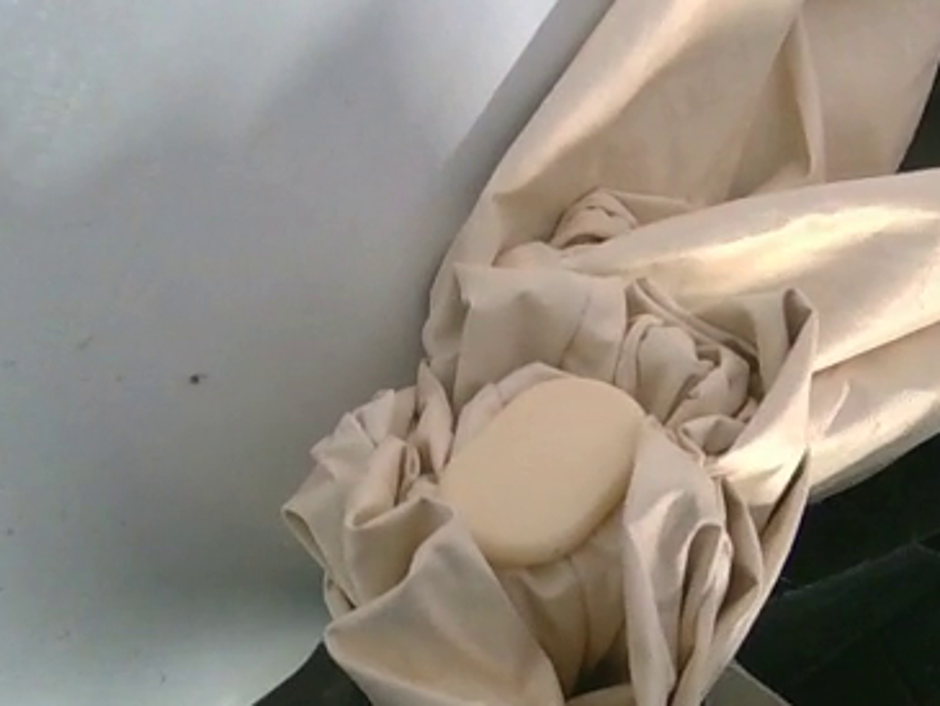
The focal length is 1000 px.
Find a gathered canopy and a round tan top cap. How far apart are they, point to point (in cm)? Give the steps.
Gathered canopy: pixel (560, 640), depth ≈ 10.4 cm
Round tan top cap: pixel (542, 462), depth ≈ 10.6 cm
Offset across the image ≈ 1.9 cm
Depth offset = 10.6 - 10.4 = 0.2 cm
Total distance = √(offset across the image² + depth offset²) = √(1.9² + 0.2²) = 1.9 cm
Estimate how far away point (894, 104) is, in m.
0.168
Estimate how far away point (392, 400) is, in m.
0.115
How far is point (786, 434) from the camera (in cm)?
11.4
